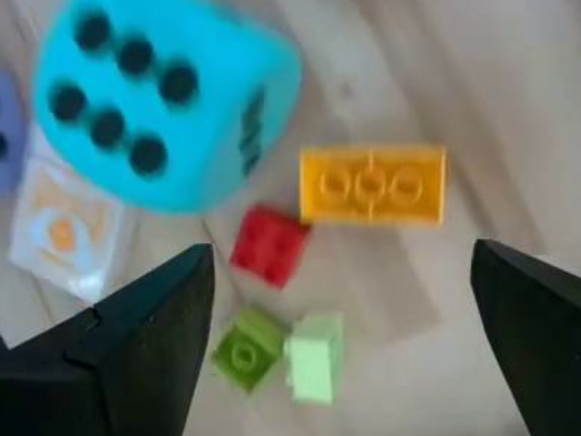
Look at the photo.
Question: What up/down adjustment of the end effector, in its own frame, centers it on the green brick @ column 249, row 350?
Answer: down: 110 millimetres

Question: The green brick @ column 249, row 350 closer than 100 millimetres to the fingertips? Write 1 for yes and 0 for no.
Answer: 0

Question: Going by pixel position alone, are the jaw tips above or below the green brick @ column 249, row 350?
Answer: above

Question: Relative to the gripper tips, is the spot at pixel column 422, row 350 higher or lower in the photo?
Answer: lower

